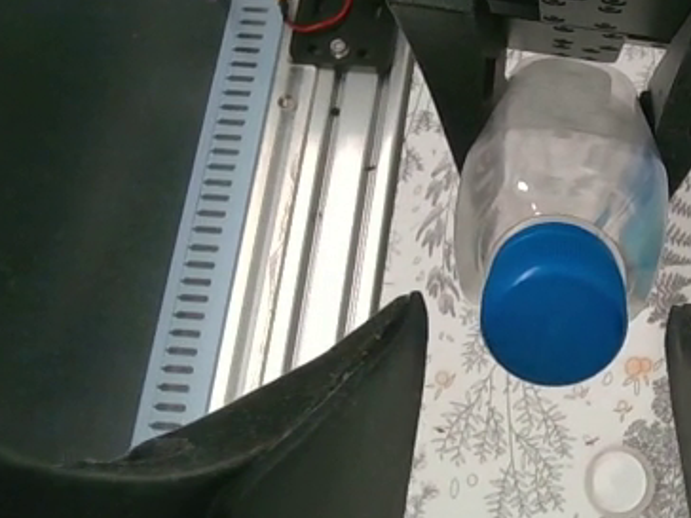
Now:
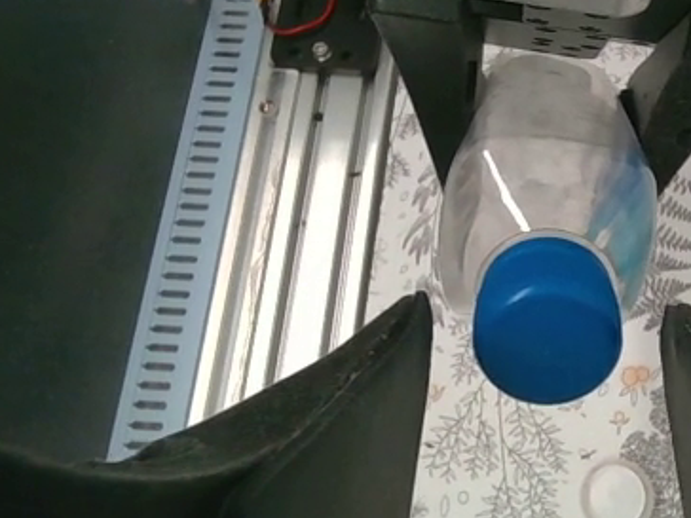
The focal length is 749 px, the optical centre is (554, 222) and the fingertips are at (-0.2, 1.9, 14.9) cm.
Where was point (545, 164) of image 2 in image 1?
[560, 155]
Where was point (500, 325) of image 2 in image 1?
[508, 306]
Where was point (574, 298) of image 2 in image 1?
[580, 280]
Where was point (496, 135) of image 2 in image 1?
[512, 129]
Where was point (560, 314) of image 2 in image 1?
[567, 296]
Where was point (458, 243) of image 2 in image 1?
[474, 235]
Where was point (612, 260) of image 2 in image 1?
[620, 247]
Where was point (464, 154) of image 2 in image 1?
[479, 148]
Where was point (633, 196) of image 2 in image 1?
[644, 187]
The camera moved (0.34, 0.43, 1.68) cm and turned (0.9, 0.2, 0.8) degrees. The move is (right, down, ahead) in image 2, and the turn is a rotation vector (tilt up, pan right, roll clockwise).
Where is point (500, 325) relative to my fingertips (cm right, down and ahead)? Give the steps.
Same point in image 1: (508, 306)
Lens distortion: small
Corrected for the turn = (508, 306) rotated by (-0.9, -0.2, -0.8) degrees = (507, 319)
Shift in x = 507 - 500 = 7 px, too small to triangulate
Depth by eye ≈ 14.5 cm
Right of the camera = (x - centre x) * depth / focal length = (500 - 554) * 14.5 / 749 = -1.0 cm
Down from the camera = (y - centre y) * depth / focal length = (325 - 222) * 14.5 / 749 = 2.0 cm
Offset = (right, down, depth) - fingertips = (-1.0, 2.0, 14.5) - (-0.2, 1.9, 14.9) = (-0.8, 0.1, -0.4) cm
Between the fingers? yes
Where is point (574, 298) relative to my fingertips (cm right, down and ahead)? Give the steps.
Same point in image 1: (580, 280)
Lens distortion: small
Corrected for the turn = (580, 280) rotated by (-0.9, -0.2, -0.8) degrees = (578, 291)
Shift in y = 291 - 298 = -7 px, too small to triangulate
Depth by eye ≈ 14.4 cm
Right of the camera = (x - centre x) * depth / focal length = (574 - 554) * 14.4 / 749 = 0.4 cm
Down from the camera = (y - centre y) * depth / focal length = (298 - 222) * 14.4 / 749 = 1.5 cm
Offset = (right, down, depth) - fingertips = (0.4, 1.5, 14.4) - (-0.2, 1.9, 14.9) = (0.6, -0.4, -0.5) cm
Between the fingers? yes
